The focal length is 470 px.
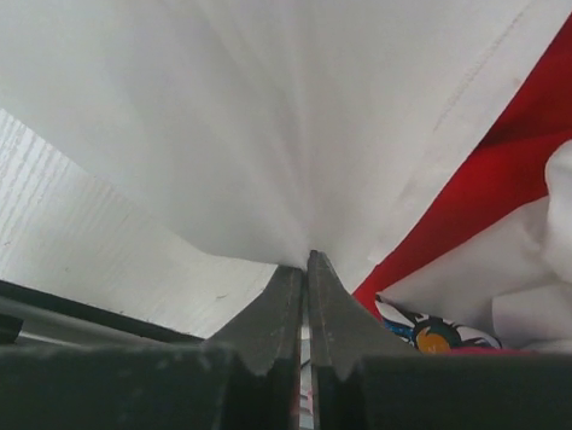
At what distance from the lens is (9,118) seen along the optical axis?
0.580 feet

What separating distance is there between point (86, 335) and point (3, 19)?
0.583 ft

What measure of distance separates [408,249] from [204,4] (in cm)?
12.3

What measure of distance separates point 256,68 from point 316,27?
26 mm

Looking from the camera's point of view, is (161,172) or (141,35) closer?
(141,35)

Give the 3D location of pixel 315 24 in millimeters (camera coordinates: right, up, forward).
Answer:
(10, 66, 161)

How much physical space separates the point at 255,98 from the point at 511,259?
11.3cm

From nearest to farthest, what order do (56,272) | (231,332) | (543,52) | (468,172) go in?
(231,332), (543,52), (468,172), (56,272)

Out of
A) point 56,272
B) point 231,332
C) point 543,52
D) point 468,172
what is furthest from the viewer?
point 56,272

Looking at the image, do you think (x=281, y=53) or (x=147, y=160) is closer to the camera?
(x=281, y=53)

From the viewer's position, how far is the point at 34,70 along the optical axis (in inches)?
6.56

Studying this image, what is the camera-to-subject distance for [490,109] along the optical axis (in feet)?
0.544

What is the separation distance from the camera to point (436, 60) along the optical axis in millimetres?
165

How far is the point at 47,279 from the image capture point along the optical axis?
24.0 centimetres

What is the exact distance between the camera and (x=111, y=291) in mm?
251

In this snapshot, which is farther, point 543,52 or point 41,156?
point 41,156

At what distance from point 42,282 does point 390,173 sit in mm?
181

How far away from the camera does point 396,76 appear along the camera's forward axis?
16.8 centimetres

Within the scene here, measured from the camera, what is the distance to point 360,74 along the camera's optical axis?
169 millimetres

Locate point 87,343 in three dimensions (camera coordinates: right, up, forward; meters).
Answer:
(-0.115, -0.074, 0.278)

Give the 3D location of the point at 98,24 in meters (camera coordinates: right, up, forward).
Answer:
(-0.064, 0.065, 0.161)

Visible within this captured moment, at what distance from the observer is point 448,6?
0.518 feet

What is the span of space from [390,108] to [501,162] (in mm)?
49
